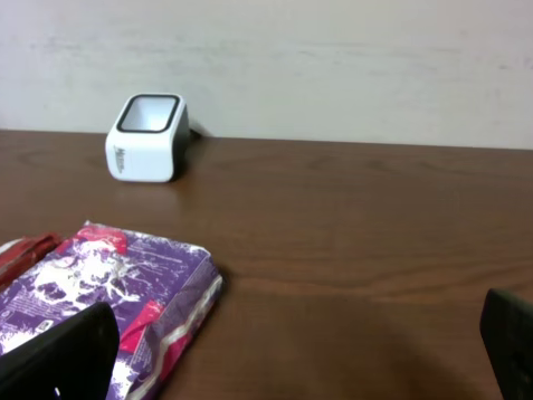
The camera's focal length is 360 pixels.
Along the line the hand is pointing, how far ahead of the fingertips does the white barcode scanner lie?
37.8 centimetres

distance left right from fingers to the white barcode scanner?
left: 18.3 centimetres

